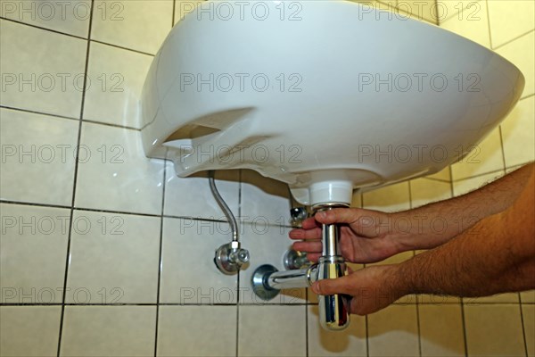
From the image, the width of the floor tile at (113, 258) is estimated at 0.6 feet.
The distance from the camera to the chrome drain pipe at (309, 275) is 4.0 feet.
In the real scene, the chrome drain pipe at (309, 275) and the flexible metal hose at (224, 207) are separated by 0.7 feet, point to point.
